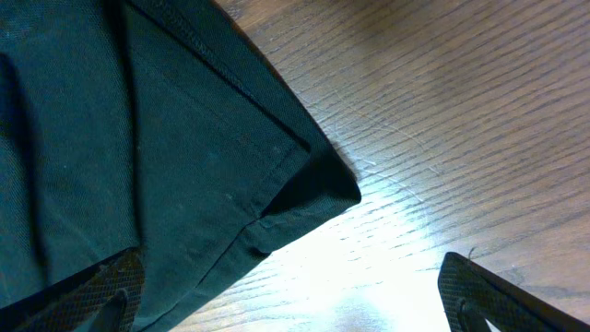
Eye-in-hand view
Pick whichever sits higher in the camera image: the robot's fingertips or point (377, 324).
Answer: The robot's fingertips
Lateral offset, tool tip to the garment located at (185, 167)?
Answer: 2.3in left
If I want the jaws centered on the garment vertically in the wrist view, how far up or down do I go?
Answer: 0.1in up
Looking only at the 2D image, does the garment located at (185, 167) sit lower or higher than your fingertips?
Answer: Higher
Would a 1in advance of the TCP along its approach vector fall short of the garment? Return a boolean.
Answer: True
